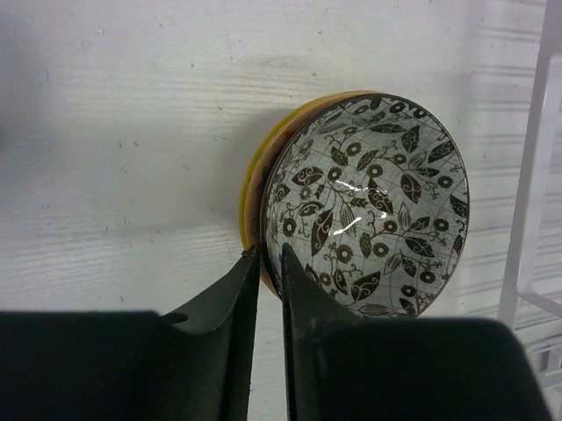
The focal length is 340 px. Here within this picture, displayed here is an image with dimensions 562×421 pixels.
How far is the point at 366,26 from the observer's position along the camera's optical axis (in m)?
0.224

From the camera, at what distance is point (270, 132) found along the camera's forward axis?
0.683ft

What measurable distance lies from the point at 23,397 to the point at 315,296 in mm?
69

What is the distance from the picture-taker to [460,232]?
18.2 cm

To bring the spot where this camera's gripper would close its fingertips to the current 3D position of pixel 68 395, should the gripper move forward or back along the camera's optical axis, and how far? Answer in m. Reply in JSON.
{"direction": "back", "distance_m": 0.112}

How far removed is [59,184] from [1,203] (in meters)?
0.029

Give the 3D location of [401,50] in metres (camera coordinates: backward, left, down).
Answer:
(-0.236, -0.080, -0.113)

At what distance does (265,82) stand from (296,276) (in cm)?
14.4

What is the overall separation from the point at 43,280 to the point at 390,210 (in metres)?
0.207

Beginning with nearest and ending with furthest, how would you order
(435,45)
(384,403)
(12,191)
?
(384,403), (12,191), (435,45)

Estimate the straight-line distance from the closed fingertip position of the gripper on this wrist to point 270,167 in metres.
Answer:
0.045

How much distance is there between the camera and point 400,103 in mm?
157

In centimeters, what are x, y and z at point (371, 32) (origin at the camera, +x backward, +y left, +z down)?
(-22.6, -5.6, -12.1)

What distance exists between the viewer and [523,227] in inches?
8.96

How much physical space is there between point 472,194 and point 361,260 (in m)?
0.145

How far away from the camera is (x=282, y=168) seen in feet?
0.507

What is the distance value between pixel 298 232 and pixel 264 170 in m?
0.056

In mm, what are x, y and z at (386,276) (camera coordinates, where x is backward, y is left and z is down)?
(-200, -59, 37)

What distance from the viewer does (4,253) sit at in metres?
0.186

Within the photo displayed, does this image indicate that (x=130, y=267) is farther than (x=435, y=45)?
No

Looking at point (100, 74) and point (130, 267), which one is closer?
point (100, 74)

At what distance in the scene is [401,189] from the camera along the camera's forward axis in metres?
0.202

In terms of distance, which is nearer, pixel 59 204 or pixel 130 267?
pixel 59 204

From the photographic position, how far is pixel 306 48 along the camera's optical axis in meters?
0.214

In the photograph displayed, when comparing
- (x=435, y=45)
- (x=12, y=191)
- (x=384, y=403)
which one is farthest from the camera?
(x=435, y=45)

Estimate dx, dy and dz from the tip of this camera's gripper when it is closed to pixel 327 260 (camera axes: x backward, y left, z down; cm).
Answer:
(-5.5, -3.3, 0.4)

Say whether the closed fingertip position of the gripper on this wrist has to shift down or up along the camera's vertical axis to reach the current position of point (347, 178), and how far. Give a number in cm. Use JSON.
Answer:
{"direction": "up", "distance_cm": 4.5}
